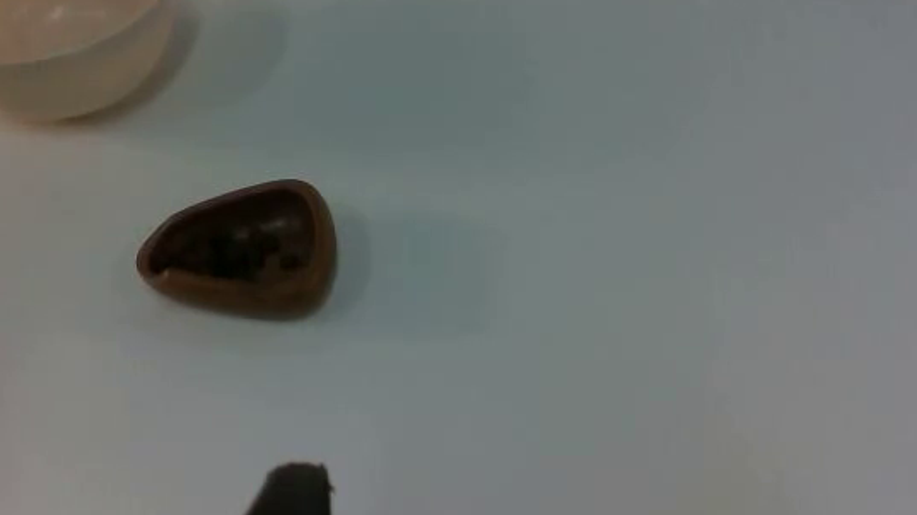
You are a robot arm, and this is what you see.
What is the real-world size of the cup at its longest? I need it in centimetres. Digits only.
9.4
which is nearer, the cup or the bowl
cup
